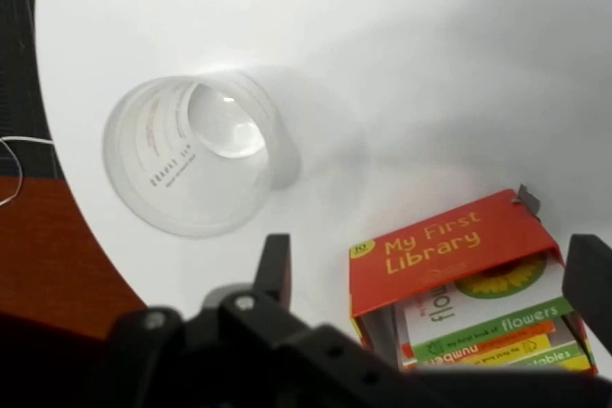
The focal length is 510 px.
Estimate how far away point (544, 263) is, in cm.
31.6
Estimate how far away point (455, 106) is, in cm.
37.6
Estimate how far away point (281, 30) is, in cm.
36.1
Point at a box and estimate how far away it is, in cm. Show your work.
Position in the image: (485, 234)
Edges: (351, 319), (556, 244)
Apparent size = √((556 - 351)² + (319 - 244)²) = 218 px
Physical size ≈ 13.4 cm
Distance = focal length · physical size / apparent size = 510 · 13.4 / 218 = 31.3 cm
